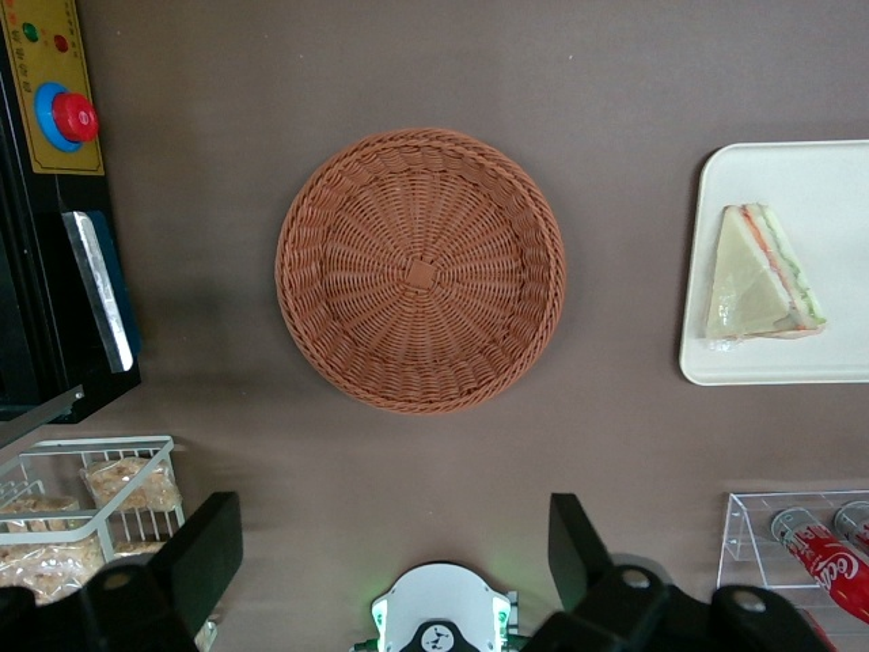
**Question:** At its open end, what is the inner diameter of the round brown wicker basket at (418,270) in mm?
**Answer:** 274 mm

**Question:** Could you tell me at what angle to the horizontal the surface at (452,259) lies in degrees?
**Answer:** 2°

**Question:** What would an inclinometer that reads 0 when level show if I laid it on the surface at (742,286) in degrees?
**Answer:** 78°

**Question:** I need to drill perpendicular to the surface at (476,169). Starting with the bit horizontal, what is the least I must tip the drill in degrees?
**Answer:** 28°

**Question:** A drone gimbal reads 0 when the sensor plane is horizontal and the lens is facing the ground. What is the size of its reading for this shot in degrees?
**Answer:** 17°

